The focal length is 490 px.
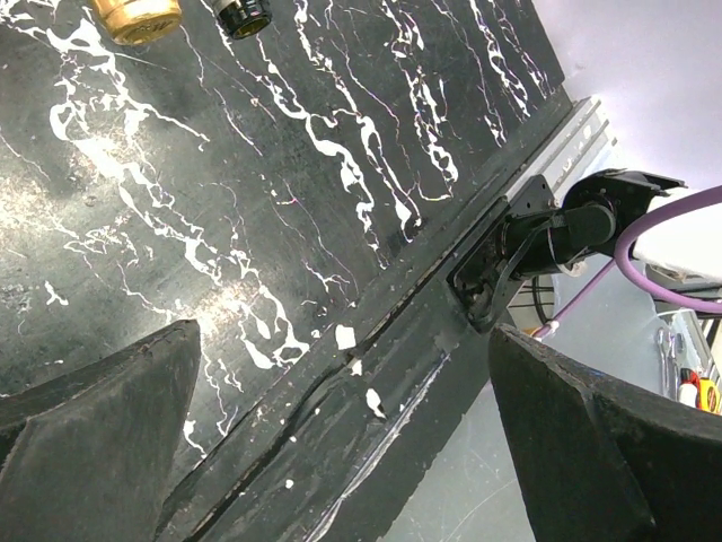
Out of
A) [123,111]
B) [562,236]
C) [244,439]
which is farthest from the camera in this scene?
[562,236]

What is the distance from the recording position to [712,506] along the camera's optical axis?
0.059 meters

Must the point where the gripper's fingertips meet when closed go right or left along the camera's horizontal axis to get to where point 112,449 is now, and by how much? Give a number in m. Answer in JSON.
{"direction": "left", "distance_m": 0.043}

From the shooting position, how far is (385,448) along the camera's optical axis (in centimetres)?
38.7

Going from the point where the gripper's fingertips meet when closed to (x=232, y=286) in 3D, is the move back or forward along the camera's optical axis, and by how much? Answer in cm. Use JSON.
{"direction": "forward", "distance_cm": 17.5}

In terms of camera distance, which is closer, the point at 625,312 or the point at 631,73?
the point at 631,73

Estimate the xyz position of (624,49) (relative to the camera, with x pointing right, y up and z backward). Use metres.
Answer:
(0.319, 0.269, -0.595)

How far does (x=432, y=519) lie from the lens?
0.412 meters

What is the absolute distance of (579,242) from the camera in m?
0.412

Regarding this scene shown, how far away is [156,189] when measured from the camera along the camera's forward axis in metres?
0.299

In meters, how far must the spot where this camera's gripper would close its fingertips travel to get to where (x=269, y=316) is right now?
0.199

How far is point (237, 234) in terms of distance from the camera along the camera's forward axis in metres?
0.329

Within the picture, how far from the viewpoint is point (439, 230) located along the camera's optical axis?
0.453 metres

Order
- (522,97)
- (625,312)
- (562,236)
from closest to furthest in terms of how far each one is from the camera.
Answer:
(562,236) → (522,97) → (625,312)

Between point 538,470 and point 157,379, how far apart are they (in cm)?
9.2

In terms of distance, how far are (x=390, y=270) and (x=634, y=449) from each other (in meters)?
0.342

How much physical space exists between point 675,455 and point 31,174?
0.303 metres

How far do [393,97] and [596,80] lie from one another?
0.361 m

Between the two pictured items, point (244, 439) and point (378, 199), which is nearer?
point (244, 439)

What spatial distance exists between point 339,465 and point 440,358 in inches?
5.25

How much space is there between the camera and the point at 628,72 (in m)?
0.610

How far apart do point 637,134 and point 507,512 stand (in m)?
0.504

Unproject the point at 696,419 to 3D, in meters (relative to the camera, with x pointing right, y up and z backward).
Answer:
(0.053, -0.024, -0.077)

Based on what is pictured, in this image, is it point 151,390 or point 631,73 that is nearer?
point 151,390

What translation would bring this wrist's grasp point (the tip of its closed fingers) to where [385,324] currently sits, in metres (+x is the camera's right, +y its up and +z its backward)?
(0.026, -0.025, -0.257)

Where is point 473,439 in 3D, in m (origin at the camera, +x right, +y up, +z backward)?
(0.104, -0.156, -0.452)

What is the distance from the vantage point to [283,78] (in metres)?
0.363
